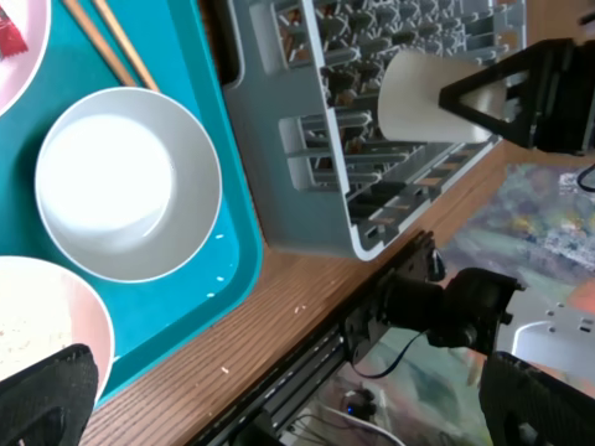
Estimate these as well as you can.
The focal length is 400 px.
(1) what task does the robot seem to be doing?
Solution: loading dishes into a rack
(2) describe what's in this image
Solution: A wrist-camera view of a wooden table with a blue tray of dishes and chopsticks beside a grey dish rack, where another black gripper is holding a white cup.
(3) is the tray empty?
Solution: no, it has dishes on it
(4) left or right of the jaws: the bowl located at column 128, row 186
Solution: left
